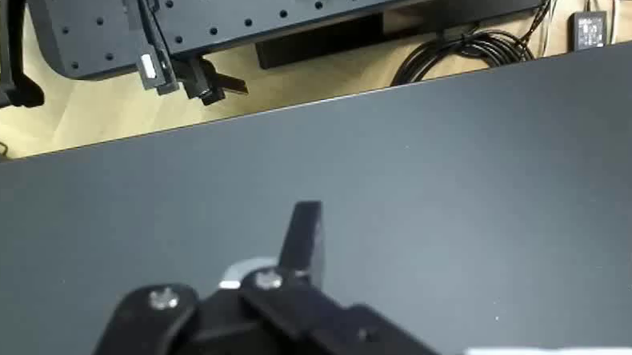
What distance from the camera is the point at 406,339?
0.297 feet

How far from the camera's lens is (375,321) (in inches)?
3.75

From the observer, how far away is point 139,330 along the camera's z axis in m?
0.102

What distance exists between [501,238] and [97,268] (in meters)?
0.350

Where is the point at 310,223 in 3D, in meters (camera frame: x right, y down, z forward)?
(-0.001, 0.011, 0.141)

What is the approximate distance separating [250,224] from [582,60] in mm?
312

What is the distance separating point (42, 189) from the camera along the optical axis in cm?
52.8

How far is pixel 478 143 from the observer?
0.483 metres

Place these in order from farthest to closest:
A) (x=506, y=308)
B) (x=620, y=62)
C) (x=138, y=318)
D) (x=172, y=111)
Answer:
(x=172, y=111), (x=506, y=308), (x=620, y=62), (x=138, y=318)

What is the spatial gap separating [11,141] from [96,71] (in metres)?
0.854

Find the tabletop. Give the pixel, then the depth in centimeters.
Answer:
(467,165), 48.7 centimeters

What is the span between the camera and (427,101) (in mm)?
483

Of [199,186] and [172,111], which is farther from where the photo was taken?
[172,111]

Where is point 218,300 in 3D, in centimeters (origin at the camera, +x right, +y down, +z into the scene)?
(-1.9, 2.4, 11.9)

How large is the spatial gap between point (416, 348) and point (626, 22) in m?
1.068

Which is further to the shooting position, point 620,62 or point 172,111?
point 172,111

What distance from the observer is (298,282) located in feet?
0.381

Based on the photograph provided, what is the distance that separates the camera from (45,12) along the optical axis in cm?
50.7
